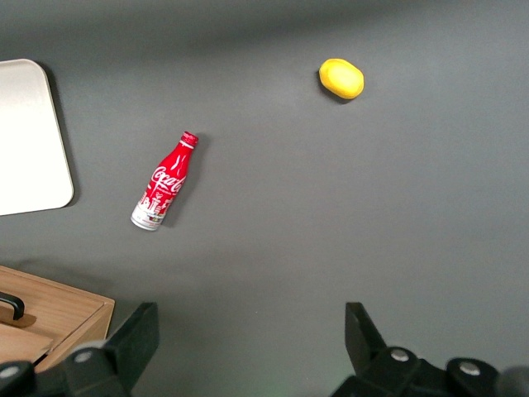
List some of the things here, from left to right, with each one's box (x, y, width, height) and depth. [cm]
- wooden box: [0, 266, 114, 105]; 54.4 cm
- white tray: [0, 60, 74, 155]; 59.8 cm
- red coca-cola bottle: [131, 132, 67, 99]; 56.2 cm
- yellow lemon: [319, 59, 45, 40]; 54.0 cm

